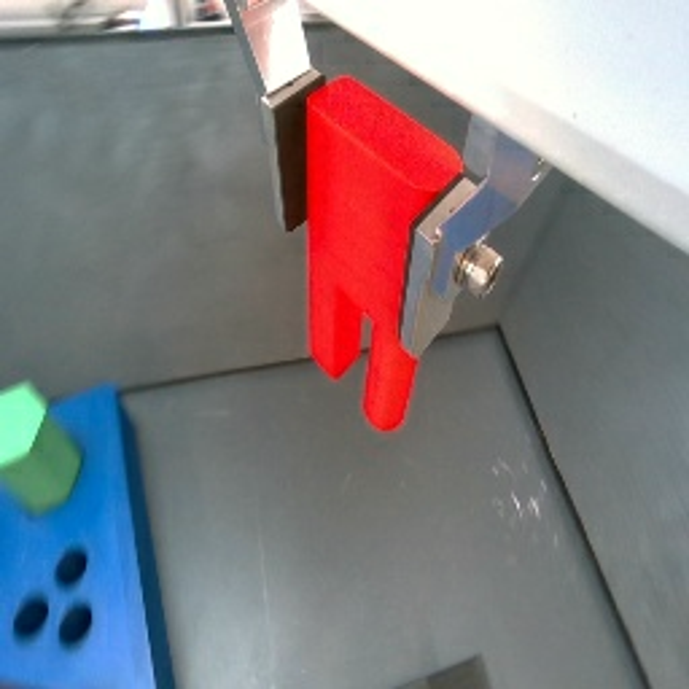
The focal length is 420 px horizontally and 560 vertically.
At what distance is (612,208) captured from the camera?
0.37m

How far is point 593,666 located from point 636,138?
33.4 cm

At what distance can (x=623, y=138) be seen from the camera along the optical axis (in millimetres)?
61

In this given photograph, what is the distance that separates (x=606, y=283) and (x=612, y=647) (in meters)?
0.21

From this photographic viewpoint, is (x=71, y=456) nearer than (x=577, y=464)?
Yes

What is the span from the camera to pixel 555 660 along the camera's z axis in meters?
0.29

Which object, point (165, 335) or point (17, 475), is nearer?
point (17, 475)

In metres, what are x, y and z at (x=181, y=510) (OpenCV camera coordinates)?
(-0.120, 0.097, 0.325)

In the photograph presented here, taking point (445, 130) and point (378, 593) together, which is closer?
point (378, 593)

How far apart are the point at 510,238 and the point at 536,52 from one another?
1.201 feet

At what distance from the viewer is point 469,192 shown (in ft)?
0.34

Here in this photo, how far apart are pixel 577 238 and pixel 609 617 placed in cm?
23.9

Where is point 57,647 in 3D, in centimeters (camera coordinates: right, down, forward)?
(-15.8, 12.9, 23.6)

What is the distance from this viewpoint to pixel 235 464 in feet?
1.13

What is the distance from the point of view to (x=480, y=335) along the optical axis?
1.378 feet

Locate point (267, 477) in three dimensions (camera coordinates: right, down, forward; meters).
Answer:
(-0.056, 0.081, 0.341)

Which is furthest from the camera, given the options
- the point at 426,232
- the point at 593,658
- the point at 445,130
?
the point at 445,130

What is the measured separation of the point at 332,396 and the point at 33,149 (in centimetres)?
27.8

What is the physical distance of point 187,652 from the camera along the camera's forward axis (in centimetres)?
28.2

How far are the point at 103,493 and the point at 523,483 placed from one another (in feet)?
1.06

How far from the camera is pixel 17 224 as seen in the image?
32.4 centimetres

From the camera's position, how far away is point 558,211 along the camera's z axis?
1.321 feet

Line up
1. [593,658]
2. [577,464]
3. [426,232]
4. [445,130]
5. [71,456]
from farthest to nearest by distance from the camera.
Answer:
[445,130], [577,464], [593,658], [71,456], [426,232]
